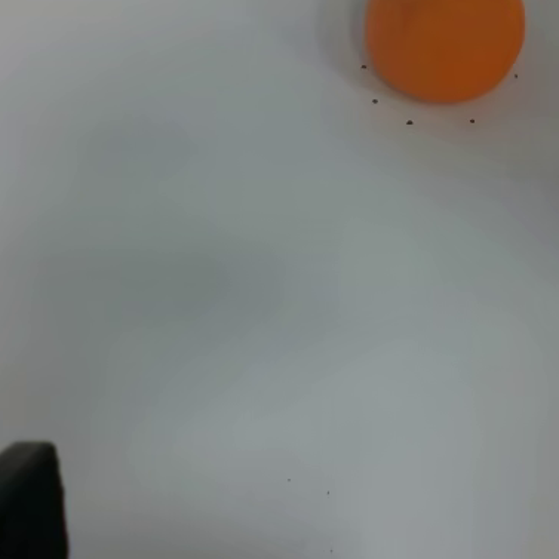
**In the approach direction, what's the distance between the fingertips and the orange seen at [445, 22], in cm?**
~34.1 cm.

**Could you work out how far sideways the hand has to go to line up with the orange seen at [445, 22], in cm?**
Right: 5.9 cm.

